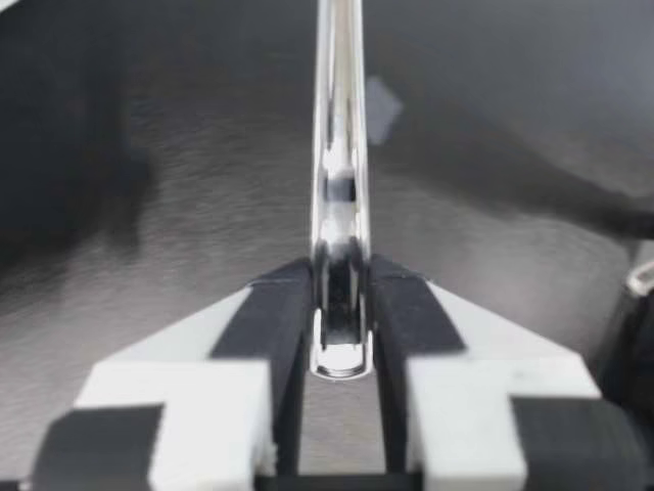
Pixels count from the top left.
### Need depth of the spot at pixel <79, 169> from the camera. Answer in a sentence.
The camera is separated from the spot at pixel <79, 169> by 0.191 m.

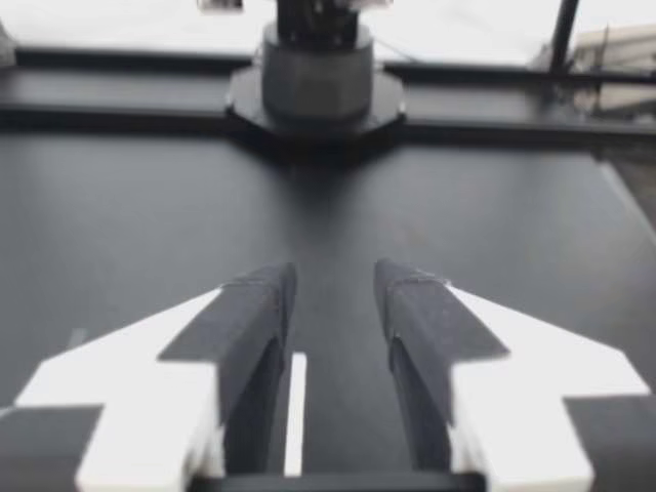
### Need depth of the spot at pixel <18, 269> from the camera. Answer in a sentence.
The camera is separated from the spot at pixel <18, 269> by 0.514 m.

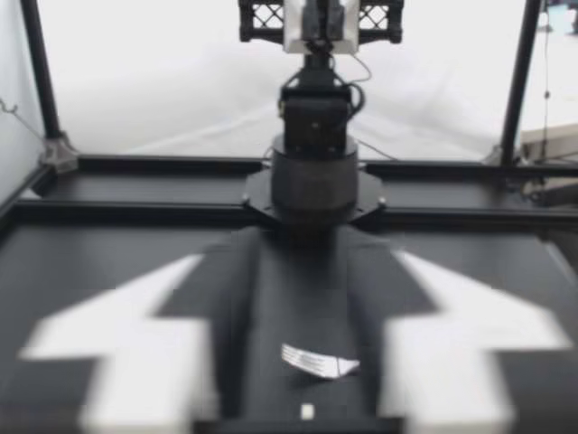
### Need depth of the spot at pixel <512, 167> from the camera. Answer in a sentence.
The camera is separated from the spot at pixel <512, 167> by 0.919 m.

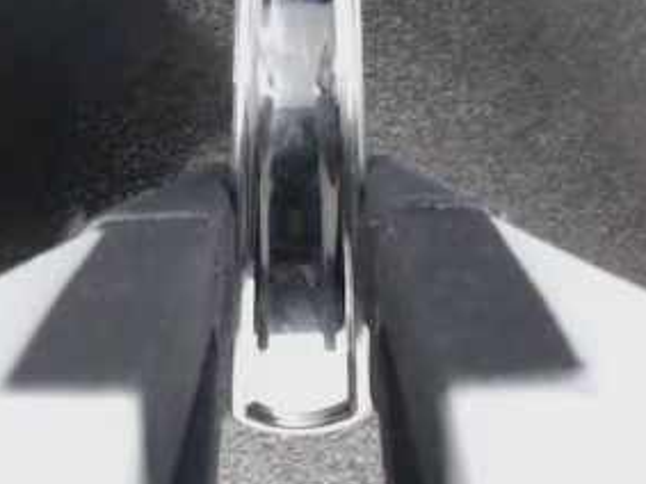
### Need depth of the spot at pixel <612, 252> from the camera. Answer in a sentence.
The camera is separated from the spot at pixel <612, 252> by 0.214 m.

